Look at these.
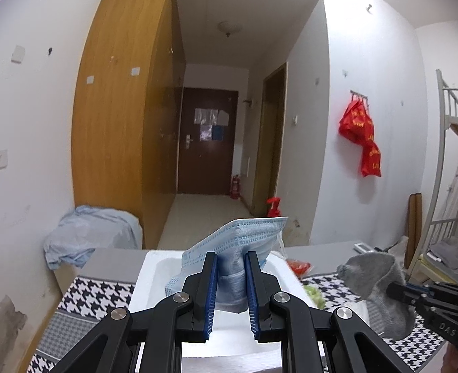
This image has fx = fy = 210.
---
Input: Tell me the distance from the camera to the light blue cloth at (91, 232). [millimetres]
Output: 1030mm
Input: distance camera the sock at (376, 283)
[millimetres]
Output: 170mm
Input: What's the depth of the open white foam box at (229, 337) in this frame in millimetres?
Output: 263mm
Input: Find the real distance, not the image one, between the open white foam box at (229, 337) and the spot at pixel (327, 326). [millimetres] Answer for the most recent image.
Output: 280mm
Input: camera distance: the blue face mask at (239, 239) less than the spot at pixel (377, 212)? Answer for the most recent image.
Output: yes
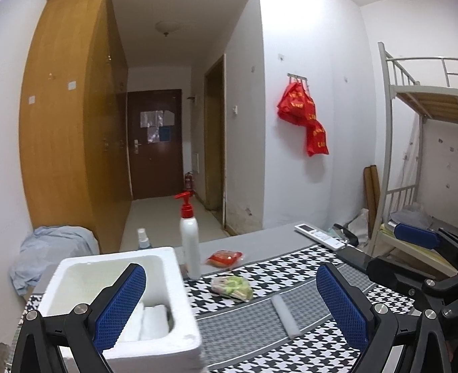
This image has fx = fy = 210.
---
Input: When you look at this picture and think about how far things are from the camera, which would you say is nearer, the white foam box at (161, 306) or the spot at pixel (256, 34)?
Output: the white foam box at (161, 306)
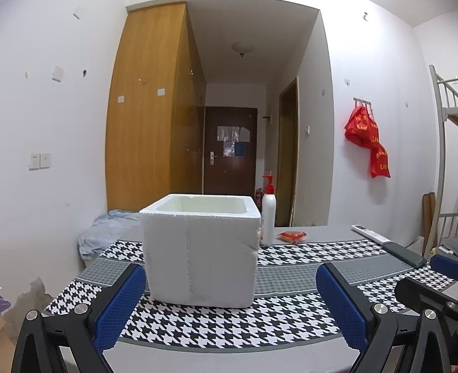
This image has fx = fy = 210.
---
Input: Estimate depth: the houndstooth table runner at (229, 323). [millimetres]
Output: 266mm
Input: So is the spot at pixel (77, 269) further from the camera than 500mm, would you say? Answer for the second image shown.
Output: no
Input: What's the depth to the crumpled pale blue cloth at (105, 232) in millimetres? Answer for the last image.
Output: 1207mm
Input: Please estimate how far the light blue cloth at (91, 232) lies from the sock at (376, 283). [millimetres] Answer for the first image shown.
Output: 1331mm
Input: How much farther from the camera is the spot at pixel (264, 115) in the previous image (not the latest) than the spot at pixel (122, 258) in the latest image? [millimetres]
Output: 1006mm
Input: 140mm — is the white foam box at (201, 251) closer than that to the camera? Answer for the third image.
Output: no
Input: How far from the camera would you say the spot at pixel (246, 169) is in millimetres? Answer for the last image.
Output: 4162mm
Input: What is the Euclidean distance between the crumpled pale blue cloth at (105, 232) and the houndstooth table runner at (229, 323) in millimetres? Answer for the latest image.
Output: 1272mm
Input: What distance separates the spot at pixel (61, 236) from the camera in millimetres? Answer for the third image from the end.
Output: 924mm
